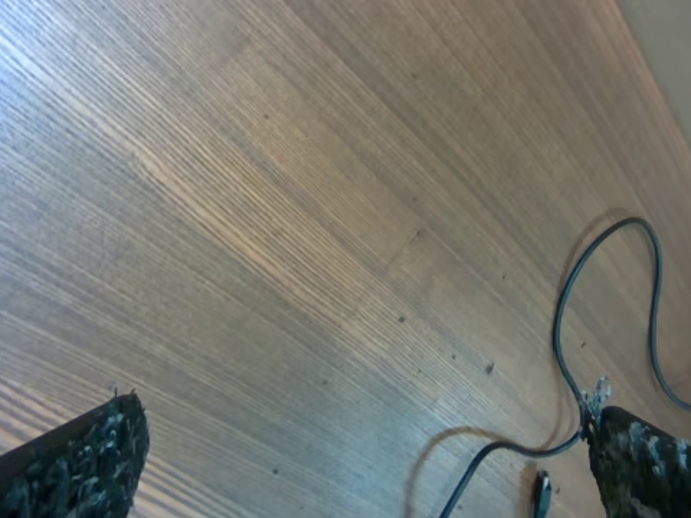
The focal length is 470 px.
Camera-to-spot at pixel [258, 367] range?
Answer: 29.8 centimetres.
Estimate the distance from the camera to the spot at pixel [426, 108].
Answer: 33.1 centimetres.
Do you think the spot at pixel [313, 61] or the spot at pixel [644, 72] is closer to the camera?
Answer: The spot at pixel [313, 61].
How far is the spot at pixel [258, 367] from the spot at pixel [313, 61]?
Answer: 19.6 centimetres.
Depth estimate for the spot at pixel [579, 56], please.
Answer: 38.8 centimetres.
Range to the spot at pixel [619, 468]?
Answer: 8.2 centimetres.
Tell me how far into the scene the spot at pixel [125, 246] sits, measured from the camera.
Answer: 26.2 centimetres.
